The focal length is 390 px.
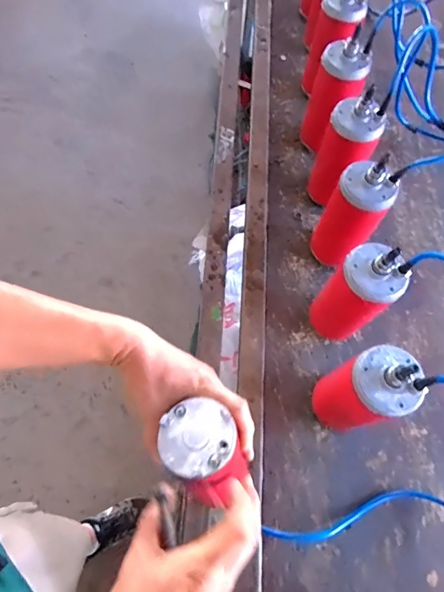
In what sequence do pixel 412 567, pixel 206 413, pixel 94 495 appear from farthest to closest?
pixel 94 495 → pixel 412 567 → pixel 206 413

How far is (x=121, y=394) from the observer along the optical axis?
1.273 metres

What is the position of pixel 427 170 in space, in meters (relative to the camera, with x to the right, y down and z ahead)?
(0.381, -0.233, 0.728)

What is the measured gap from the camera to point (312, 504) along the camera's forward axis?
0.515m

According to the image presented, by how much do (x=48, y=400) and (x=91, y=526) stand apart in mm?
417

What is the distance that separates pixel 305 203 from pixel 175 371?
0.429m

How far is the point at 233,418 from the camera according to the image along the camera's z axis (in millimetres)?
391

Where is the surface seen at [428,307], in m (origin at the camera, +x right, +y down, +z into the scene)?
(0.329, 0.018, 0.625)

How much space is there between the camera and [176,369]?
40.9cm

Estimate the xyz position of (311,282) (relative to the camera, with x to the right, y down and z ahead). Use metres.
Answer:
(0.145, -0.021, 0.633)

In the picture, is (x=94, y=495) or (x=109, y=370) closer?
(x=94, y=495)

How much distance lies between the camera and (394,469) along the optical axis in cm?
53.7

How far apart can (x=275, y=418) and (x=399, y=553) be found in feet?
0.721

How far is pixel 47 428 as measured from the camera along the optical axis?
1.260 m

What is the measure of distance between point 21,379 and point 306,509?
3.705 feet

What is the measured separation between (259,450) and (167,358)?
0.727 feet

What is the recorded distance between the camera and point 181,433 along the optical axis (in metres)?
0.383

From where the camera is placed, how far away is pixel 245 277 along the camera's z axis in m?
0.642

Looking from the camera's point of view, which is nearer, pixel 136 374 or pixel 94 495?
pixel 136 374

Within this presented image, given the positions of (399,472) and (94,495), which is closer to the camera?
(399,472)

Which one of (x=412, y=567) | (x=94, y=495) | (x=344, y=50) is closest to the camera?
(x=412, y=567)

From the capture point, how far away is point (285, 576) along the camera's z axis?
477 mm

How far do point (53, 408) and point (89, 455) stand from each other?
207mm
